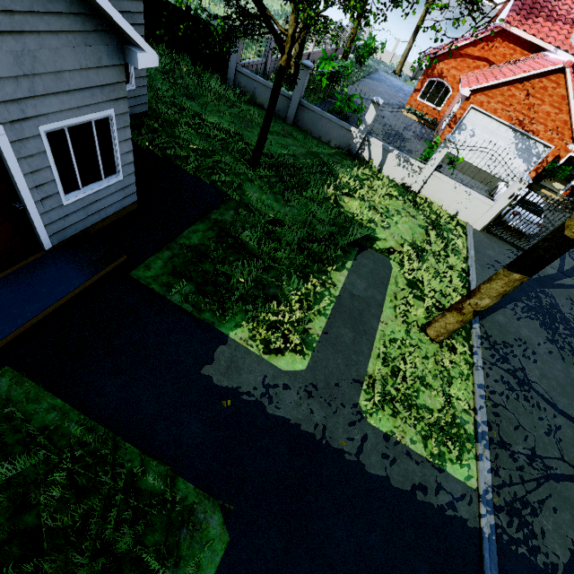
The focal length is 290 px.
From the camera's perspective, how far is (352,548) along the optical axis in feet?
14.0

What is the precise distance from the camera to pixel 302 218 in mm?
8984

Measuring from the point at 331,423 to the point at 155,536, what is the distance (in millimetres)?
3077

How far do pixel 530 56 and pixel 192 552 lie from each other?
27.4 m

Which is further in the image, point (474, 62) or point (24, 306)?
point (474, 62)

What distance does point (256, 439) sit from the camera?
477cm

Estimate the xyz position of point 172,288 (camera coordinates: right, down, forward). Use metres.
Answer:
(-2.37, 0.03, 5.95)

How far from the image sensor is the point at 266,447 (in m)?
4.75

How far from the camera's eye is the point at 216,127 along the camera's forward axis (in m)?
10.7

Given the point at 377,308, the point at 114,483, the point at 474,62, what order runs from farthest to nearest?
1. the point at 474,62
2. the point at 377,308
3. the point at 114,483

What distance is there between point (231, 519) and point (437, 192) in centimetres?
1381

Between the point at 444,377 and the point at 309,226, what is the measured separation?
5.45 meters

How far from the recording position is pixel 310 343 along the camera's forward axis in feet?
20.6

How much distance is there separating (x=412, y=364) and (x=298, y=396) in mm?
3122

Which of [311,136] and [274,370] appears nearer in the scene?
[274,370]

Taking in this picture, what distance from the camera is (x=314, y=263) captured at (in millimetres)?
7824

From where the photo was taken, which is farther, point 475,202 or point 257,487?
point 475,202

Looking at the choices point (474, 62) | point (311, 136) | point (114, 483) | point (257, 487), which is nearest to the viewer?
point (114, 483)

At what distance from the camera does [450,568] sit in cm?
458

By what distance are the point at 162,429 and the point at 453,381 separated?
21.4 ft

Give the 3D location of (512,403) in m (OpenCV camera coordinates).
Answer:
(5.65, 2.91, 7.19)

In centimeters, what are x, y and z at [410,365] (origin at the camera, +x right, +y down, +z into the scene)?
(290, 184, 674)

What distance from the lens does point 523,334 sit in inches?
360
